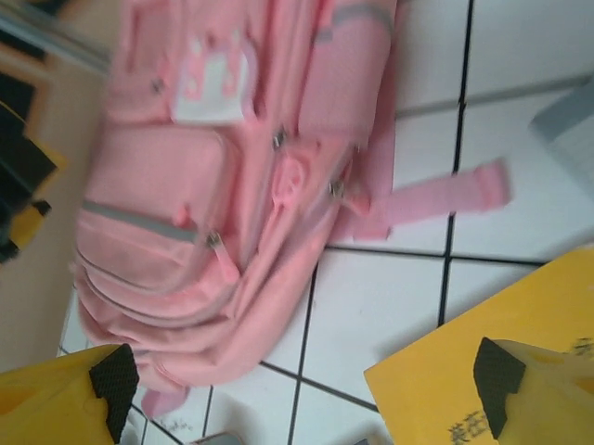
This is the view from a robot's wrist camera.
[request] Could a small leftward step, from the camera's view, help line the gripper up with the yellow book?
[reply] No
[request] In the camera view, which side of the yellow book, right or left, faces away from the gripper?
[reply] Right
